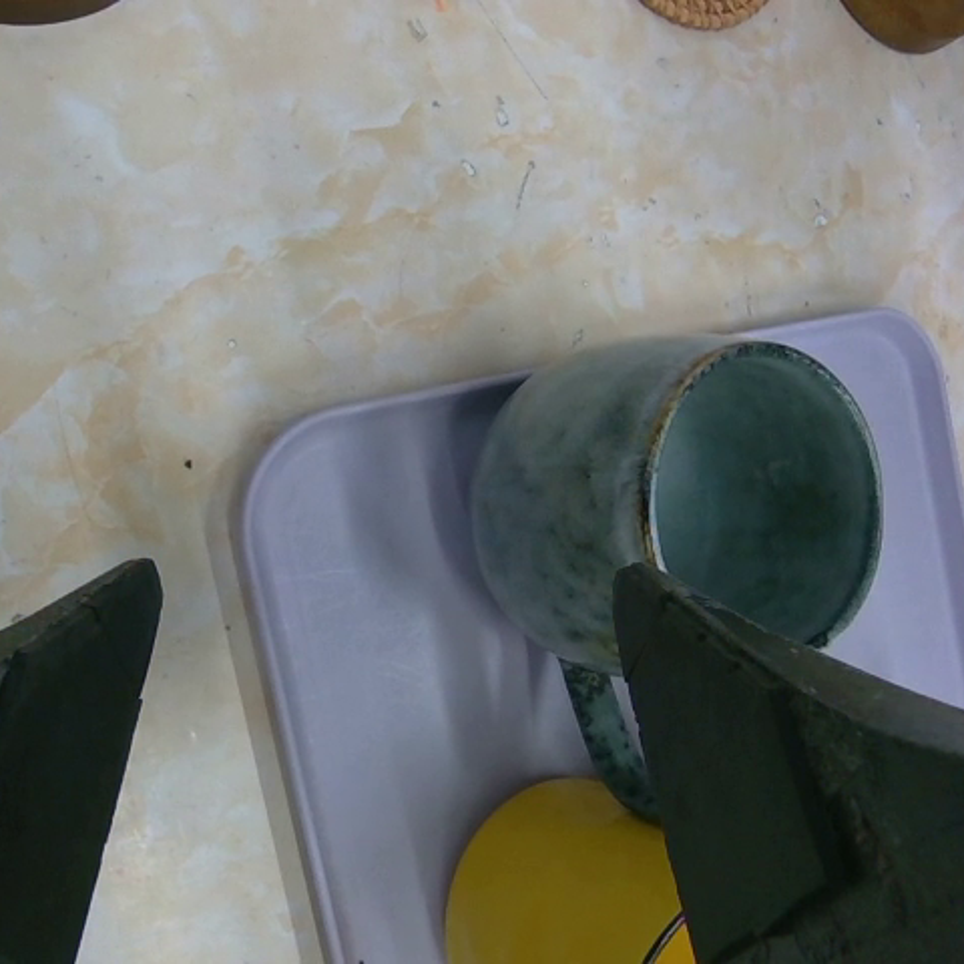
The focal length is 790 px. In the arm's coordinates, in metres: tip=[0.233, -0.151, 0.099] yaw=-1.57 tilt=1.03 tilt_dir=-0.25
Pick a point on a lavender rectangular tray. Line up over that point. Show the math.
Lavender rectangular tray: pixel (418, 711)
Going straight down, the gripper lands at: (281, 579)
Error right in the image ≈ 0.044 m
Error up in the image ≈ -0.041 m
Image right, in the arm's axes = (cos(yaw), sin(yaw)) = (cos(-1.57), sin(-1.57)) = (0.001, -1.000)
Image up, in the arm's axes = (-sin(yaw), cos(yaw)) = (1.000, 0.001)
Move = error right × image right + error up × image up = 0.044 × (0.001, -1.000) + (-0.041) × (1.000, 0.001) = (-0.041, -0.044) m
New position = tip + move = (0.233, -0.151) + (-0.041, -0.044) = (0.192, -0.195) m
Distance to move = √((-0.041)² + (-0.044)²) = 0.060 m
Already lined up (within 0.02 m)? 0.060 ≥ 0.02, so no
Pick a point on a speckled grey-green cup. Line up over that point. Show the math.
Speckled grey-green cup: pixel (707, 456)
Going straight down, the gripper lands at: (281, 579)
Error right in the image ≈ 0.126 m
Error up in the image ≈ 0.037 m
Image right, in the arm's axes = (cos(yaw), sin(yaw)) = (cos(-1.57), sin(-1.57)) = (0.001, -1.000)
Image up, in the arm's axes = (-sin(yaw), cos(yaw)) = (1.000, 0.001)
Move = error right × image right + error up × image up = 0.126 × (0.001, -1.000) + 0.037 × (1.000, 0.001) = (0.037, -0.126) m
New position = tip + move = (0.233, -0.151) + (0.037, -0.126) = (0.270, -0.277) m
Distance to move = √(0.037² + (-0.126)²) = 0.131 m
Already lined up (within 0.02 m)? 0.131 ≥ 0.02, so no
